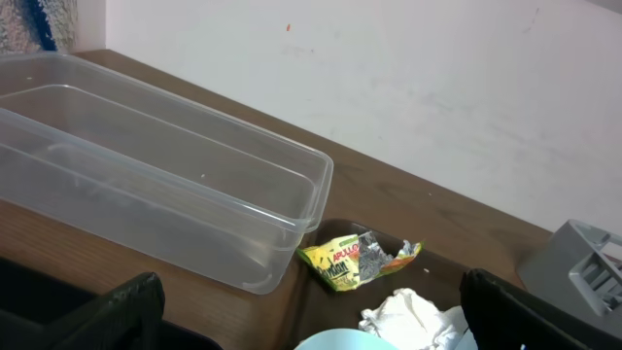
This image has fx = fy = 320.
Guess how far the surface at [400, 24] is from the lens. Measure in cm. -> 51.6cm
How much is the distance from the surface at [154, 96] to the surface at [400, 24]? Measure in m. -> 0.396m
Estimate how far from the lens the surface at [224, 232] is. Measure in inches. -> 9.5in
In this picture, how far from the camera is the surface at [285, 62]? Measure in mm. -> 587mm
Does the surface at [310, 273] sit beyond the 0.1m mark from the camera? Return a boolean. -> true
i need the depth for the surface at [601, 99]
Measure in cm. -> 49.9cm
